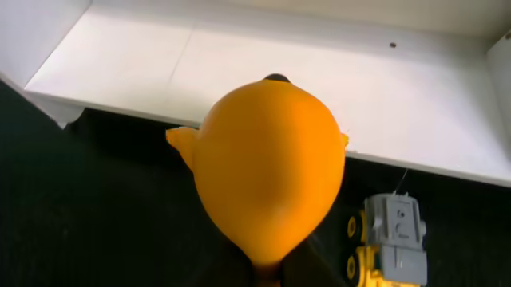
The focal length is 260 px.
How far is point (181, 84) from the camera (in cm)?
29.3
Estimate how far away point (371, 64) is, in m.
0.303
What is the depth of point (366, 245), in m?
0.256
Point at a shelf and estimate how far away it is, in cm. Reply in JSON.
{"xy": [239, 72], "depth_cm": 30.1}
